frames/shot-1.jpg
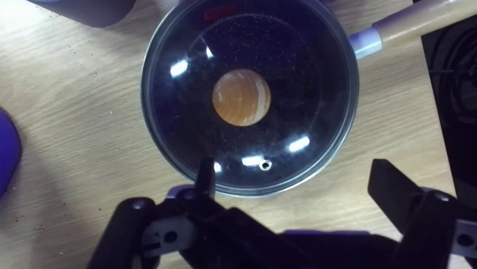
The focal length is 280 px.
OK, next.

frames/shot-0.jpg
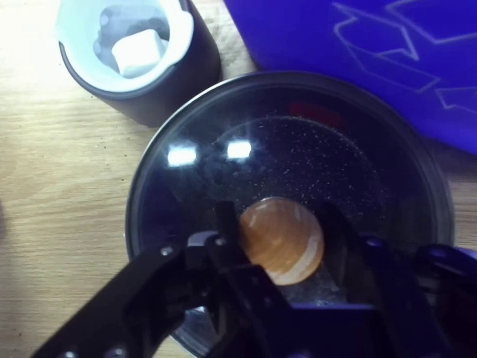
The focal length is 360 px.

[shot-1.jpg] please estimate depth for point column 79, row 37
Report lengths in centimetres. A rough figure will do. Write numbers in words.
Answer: Thirty centimetres
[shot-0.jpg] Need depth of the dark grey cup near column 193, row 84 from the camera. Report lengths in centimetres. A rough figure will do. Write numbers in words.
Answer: Twenty-four centimetres
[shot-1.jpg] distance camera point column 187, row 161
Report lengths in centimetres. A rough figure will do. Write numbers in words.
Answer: Twenty-four centimetres
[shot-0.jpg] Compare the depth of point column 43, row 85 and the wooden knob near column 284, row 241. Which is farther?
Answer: Point column 43, row 85
